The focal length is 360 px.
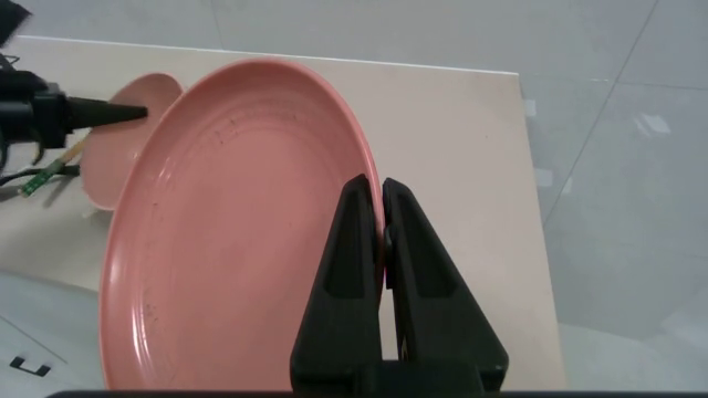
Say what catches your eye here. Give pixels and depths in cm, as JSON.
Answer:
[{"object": "bowl", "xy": [122, 144], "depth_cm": 36.6}, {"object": "plate", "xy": [233, 244], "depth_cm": 16.6}]

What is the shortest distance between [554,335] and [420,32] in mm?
581

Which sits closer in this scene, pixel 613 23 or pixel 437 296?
pixel 437 296

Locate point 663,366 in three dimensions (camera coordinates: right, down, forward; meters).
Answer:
(0.887, 0.475, 1.013)

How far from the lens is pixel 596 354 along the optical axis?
3.448ft

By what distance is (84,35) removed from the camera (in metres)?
0.89

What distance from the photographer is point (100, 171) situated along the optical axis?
350 mm

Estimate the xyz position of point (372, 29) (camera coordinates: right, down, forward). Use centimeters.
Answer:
(4.2, -33.3, 70.2)

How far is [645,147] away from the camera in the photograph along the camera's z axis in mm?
693

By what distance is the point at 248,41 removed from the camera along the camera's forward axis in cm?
78.2

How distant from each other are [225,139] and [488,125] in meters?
0.38

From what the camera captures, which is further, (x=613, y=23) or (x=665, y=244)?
(x=665, y=244)

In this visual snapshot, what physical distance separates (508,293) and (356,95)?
0.35m

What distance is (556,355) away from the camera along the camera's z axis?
0.885 ft

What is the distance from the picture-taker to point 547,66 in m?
0.65

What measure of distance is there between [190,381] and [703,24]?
79.2cm

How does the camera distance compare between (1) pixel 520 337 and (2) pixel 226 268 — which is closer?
(2) pixel 226 268

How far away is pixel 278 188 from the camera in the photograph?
0.16 metres
